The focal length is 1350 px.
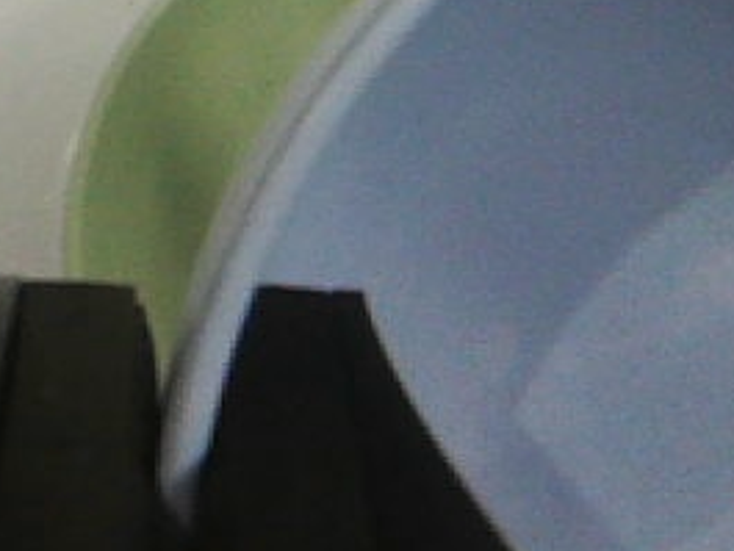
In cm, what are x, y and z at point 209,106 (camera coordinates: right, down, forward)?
(-3.0, -3.2, 26.0)

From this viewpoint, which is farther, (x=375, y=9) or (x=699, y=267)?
(x=699, y=267)

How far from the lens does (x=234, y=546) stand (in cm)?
8.5

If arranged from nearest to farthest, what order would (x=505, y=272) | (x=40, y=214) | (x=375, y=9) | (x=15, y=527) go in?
(x=15, y=527) < (x=375, y=9) < (x=505, y=272) < (x=40, y=214)

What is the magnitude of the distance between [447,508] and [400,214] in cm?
5.9

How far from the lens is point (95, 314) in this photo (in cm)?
11.0

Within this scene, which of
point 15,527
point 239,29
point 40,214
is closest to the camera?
point 15,527

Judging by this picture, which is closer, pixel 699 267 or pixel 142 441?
pixel 142 441

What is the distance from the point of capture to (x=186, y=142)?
0.26m

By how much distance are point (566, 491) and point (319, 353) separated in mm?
69

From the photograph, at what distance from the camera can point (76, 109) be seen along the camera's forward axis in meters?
0.28

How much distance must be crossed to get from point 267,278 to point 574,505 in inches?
2.05

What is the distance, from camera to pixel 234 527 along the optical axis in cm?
8.7

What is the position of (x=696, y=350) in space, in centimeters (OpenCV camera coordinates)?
(3.8, 0.8, 16.9)

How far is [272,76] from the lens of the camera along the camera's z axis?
270 millimetres

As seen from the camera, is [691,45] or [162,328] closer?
[691,45]

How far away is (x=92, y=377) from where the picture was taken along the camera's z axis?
0.10 metres

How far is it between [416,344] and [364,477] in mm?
63

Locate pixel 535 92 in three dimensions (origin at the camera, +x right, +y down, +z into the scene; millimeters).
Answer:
(18, -19, 146)

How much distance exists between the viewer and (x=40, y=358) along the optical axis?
10.3 centimetres

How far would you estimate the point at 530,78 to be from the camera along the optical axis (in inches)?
5.68

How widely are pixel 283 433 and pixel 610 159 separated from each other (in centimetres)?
7.2
